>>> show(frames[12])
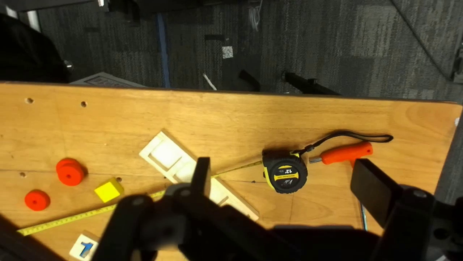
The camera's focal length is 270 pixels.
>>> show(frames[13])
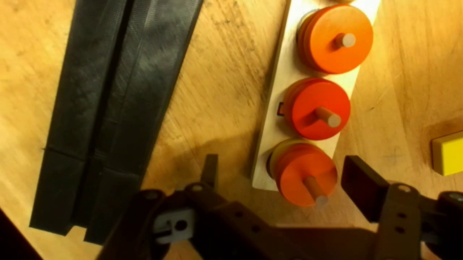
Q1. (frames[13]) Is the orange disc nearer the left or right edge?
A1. Right

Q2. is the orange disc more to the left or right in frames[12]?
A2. Left

